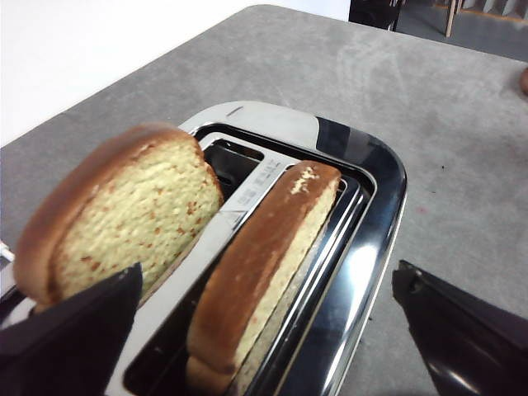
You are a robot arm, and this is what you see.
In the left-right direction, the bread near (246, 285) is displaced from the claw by 0.8cm left.
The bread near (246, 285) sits 12.4cm from the camera.
